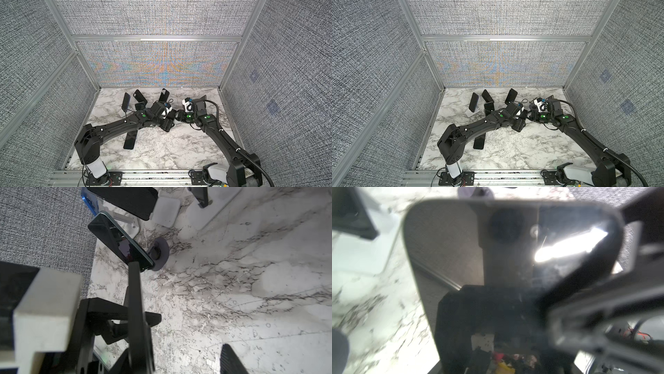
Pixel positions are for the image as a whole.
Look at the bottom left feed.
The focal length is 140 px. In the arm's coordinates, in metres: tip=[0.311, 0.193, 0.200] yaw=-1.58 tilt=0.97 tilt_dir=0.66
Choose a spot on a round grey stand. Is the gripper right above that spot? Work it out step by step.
Round grey stand: pixel (160, 252)
Where the gripper would land: (244, 329)
Error right in the image ≈ -0.181 m
Error up in the image ≈ 0.164 m
Image right, in the arm's axes = (cos(yaw), sin(yaw)) = (cos(-1.58), sin(-1.58)) = (-0.009, -1.000)
Image up, in the arm's axes = (-sin(yaw), cos(yaw)) = (1.000, -0.009)
Move = error right × image right + error up × image up = -0.181 × (-0.009, -1.000) + 0.164 × (1.000, -0.009) = (0.166, 0.180) m
New position = tip + move = (0.311, 0.193) + (0.166, 0.180) = (0.477, 0.373) m
Distance to move = √(0.166² + 0.180²) = 0.245 m
Lined up (within 0.02 m)? 0.245 ≥ 0.02, so no
